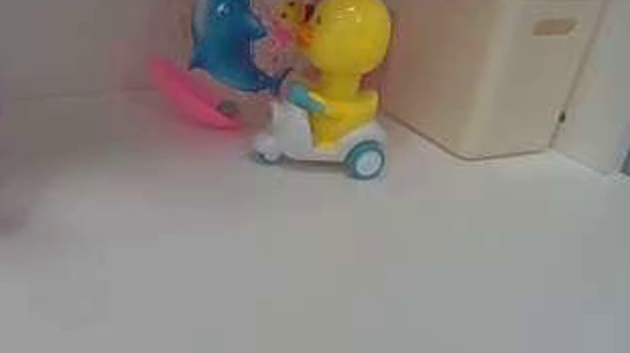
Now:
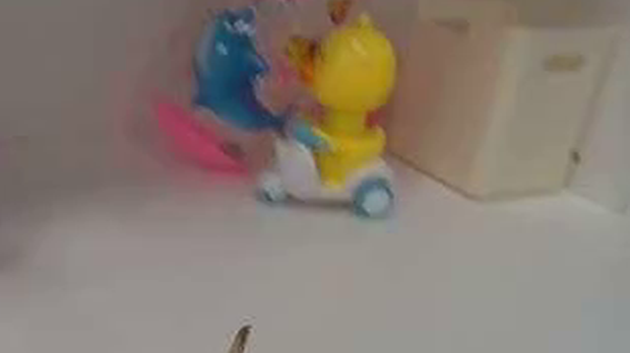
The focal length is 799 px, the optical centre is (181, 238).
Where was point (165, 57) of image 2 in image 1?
[162, 15]
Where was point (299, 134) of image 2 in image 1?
[294, 97]
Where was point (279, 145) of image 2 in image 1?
[275, 107]
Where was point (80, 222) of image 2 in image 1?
[81, 184]
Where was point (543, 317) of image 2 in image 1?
[526, 280]
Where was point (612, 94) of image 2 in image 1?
[601, 57]
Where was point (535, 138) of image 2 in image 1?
[524, 101]
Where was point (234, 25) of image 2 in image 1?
out of view
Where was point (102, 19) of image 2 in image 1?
out of view
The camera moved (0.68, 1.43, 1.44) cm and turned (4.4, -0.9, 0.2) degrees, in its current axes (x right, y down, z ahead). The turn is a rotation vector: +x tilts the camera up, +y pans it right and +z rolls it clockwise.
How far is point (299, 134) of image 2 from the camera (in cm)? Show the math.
Same point in image 1: (294, 97)
Lens distortion: small
Without the rotation = (294, 97) rotated by (-4.4, 0.9, -0.2) degrees = (305, 159)
Parallax in y = 159 − 134 = 25 px
Pixels from centre = 159 − 238 = -79 px
Depth = (focal length × move down − pixels from centre × move ahead) / parallax = (799 × 1.43 − (-79) × 1.44) / 25 = (1142.57 − (-113.76)) / 25 = 1256.33 / 25 = 50.3 cm
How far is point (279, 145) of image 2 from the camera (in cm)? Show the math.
Same point in image 1: (275, 107)
Lens distortion: small
Without the rotation = (275, 107) rotated by (-4.4, 0.9, -0.2) degrees = (286, 169)
Parallax in y = 169 − 145 = 24 px
Pixels from centre = 169 − 238 = -69 px
Depth = (focal length × move down − pixels from centre × move ahead) / parallax = (799 × 1.43 − (-69) × 1.44) / 24 = (1142.57 − (-99.36)) / 24 = 1241.93 / 24 = 51.7 cm
